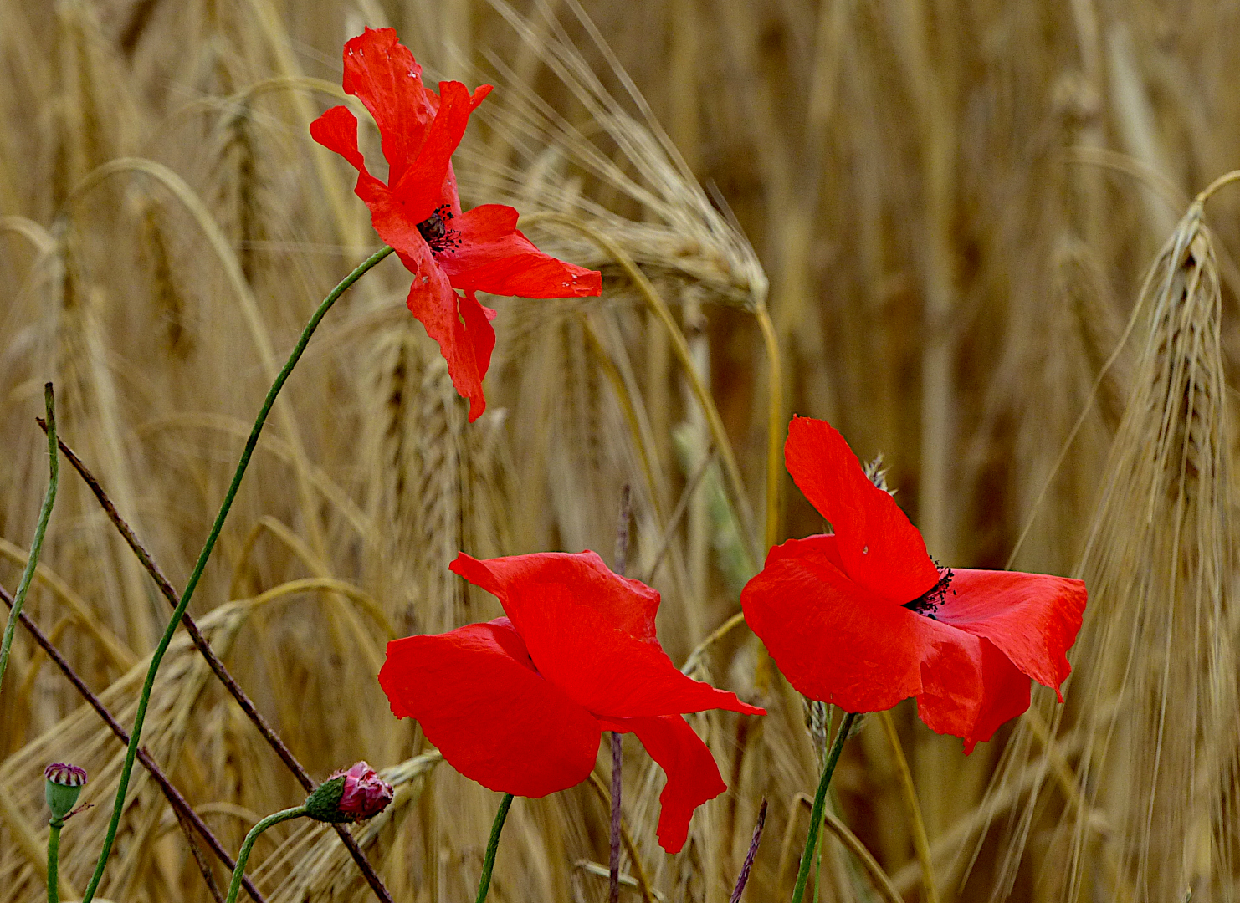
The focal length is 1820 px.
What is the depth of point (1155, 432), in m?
0.497
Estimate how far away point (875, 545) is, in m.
0.314
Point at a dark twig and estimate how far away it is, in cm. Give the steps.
Location: (624, 528)
Opposite edges: (620, 575), (627, 483)
Size in pixels = √((627 − 620)² + (575 − 483)²) = 92 px
True size ≈ 1.9 cm
Distance from the camera = focal length × true size / size in pixels = 1820 × 1.9 / 92 = 37.6 cm
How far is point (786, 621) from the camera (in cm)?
30.9
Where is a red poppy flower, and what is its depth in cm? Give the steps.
Location: (437, 207)
Opposite edges: (359, 36), (485, 408)
Size in pixels = √((485 − 359)² + (408 − 36)²) = 393 px
True size ≈ 7.3 cm
Distance from the camera = focal length × true size / size in pixels = 1820 × 7.3 / 393 = 33.8 cm
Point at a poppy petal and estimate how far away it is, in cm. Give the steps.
Location: (596, 650)
Opposite edges: (453, 563), (763, 712)
Size in pixels = √((763 − 453)² + (712 − 563)²) = 344 px
True size ≈ 5.7 cm
Distance from the camera = focal length × true size / size in pixels = 1820 × 5.7 / 344 = 30.2 cm
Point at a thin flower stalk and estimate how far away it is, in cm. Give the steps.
Location: (215, 666)
Opposite edges: (40, 418), (386, 900)
Size in pixels = √((386 − 40)² + (900 − 418)²) = 593 px
True size ≈ 10.7 cm
Distance from the camera = focal length × true size / size in pixels = 1820 × 10.7 / 593 = 32.8 cm
